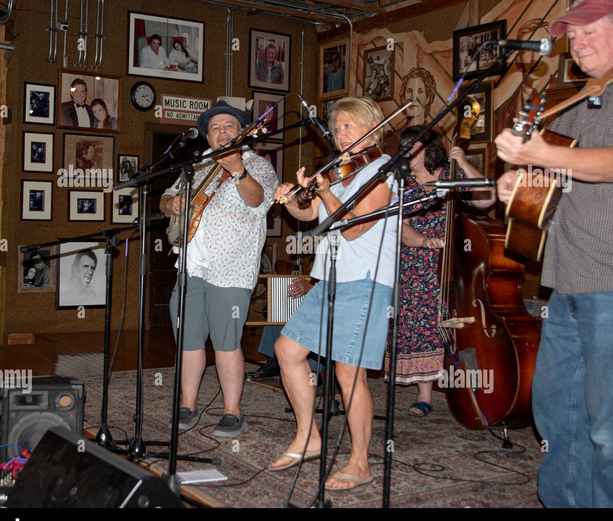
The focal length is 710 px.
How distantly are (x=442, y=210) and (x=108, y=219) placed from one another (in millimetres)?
4882

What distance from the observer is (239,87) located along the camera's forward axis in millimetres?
8631

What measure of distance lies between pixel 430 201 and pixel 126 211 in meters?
6.24

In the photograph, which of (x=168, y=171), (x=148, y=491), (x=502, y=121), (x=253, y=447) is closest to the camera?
(x=148, y=491)

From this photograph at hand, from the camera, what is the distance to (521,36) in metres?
6.34

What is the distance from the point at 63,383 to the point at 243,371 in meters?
1.12

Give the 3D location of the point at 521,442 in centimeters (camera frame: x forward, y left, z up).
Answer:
(385, -117, -99)

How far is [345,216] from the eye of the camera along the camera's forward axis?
284 cm

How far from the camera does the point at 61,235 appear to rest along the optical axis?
7708 mm

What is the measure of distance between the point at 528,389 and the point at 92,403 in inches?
105

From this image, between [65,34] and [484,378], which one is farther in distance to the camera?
[65,34]

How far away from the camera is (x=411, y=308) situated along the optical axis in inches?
168

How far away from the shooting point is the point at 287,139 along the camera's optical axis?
29.5 ft

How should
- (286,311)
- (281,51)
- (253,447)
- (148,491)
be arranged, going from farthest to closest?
1. (281,51)
2. (286,311)
3. (253,447)
4. (148,491)

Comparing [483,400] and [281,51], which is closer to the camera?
[483,400]

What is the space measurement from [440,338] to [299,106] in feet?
17.4

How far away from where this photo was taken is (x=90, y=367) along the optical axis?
5.83 meters

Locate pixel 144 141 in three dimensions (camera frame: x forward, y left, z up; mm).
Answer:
(8132, 1848, 1361)

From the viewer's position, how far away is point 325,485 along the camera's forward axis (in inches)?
117

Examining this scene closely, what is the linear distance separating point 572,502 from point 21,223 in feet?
21.4

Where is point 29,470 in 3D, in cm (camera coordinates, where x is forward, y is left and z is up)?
(228, 89, -68)

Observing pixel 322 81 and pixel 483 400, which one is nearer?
pixel 483 400

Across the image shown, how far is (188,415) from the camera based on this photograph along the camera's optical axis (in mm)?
3910
